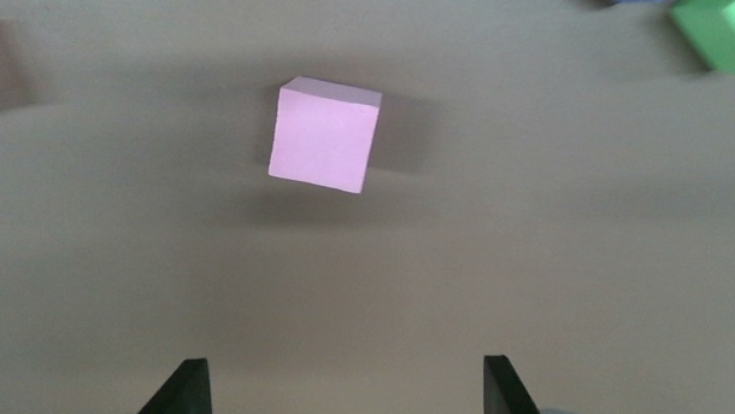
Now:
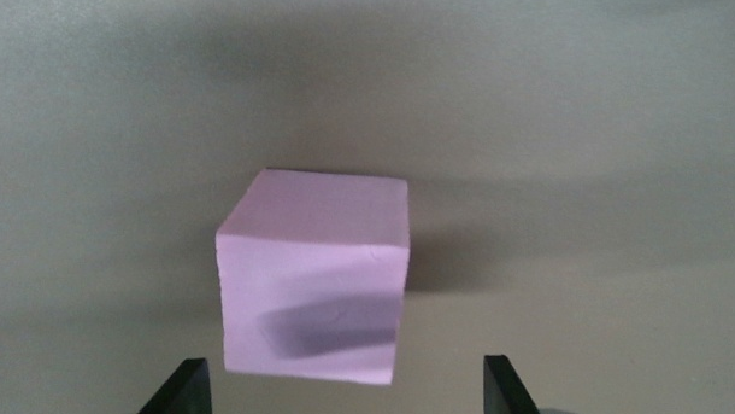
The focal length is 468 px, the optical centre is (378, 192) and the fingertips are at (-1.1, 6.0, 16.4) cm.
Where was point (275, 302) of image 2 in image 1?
[303, 131]
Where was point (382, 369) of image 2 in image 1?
[356, 182]
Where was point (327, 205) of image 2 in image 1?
[336, 91]
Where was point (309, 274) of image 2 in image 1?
[324, 116]
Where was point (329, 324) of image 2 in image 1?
[331, 149]
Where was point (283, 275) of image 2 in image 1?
[310, 115]
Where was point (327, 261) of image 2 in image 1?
[334, 110]
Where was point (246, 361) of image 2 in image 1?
[281, 168]
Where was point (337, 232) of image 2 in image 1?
[342, 98]
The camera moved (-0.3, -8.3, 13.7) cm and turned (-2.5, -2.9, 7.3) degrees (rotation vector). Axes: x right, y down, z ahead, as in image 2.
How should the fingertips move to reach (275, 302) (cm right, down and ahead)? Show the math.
In image 1: (303, 131)
Lens distortion: small
Corrected for the turn = (303, 131) rotated by (2.5, 2.9, -7.3) degrees = (318, 119)
Shift in y = 119 - 302 = -183 px
Pixels from centre = 119 - 192 = -73 px
Depth = (focal length * move down - pixels from centre * move ahead) / shift = (468 * (-8.3) - (-73) * 13.7) / (-183) = (-3884.4 - (-1000.1)) / (-183) = -2884.3 / (-183) = 15.8 cm
Right of the camera = (x - centre x) * depth / focal length = (275 - 378) * 15.8 / 468 = -3.5 cm
Down from the camera = (y - centre y) * depth / focal length = (302 - 192) * 15.8 / 468 = 3.7 cm
Offset = (right, down, depth) - fingertips = (-3.5, 3.7, 15.8) - (-1.1, 6.0, 16.4) = (-2.4, -2.3, -0.6) cm
If I closed now, would that point be between the fingertips? no
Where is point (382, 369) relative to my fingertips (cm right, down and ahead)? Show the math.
In image 1: (356, 182)
Lens distortion: small
Corrected for the turn = (356, 182) rotated by (2.5, 2.9, -7.3) degrees = (377, 163)
Shift in y = 163 - 369 = -206 px
Pixels from centre = 163 - 192 = -29 px
Depth = (focal length * move down - pixels from centre * move ahead) / shift = (468 * (-8.3) - (-29) * 13.7) / (-206) = (-3884.4 - (-397.3)) / (-206) = -3487.1 / (-206) = 16.9 cm
Right of the camera = (x - centre x) * depth / focal length = (382 - 378) * 16.9 / 468 = 0.1 cm
Down from the camera = (y - centre y) * depth / focal length = (369 - 192) * 16.9 / 468 = 6.4 cm
Offset = (right, down, depth) - fingertips = (0.1, 6.4, 16.9) - (-1.1, 6.0, 16.4) = (1.2, 0.4, 0.5) cm
If I closed now, would that point be between the fingertips? yes
